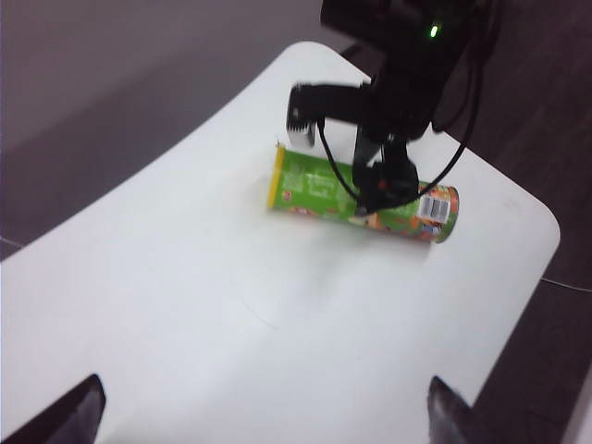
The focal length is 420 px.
Prompt: By how much should the gripper move forward to bring its tips level with the can at 324,185, in metres? Leave out the unit.
Response: 0.346

Prompt: Please say if the can at 324,185 is on the left or right of the tool.
Response: right

